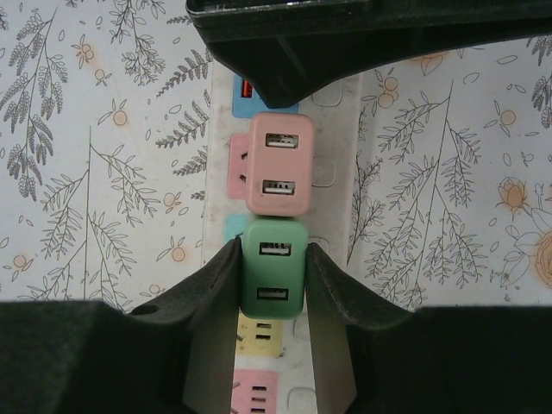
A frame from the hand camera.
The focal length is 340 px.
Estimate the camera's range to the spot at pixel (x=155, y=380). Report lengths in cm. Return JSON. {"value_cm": 4.8}
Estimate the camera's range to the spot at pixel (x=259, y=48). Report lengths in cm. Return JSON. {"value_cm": 12.1}
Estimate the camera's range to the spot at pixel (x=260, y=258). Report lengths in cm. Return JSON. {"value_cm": 13.2}
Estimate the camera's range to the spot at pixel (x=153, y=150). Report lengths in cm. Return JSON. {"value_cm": 20.4}
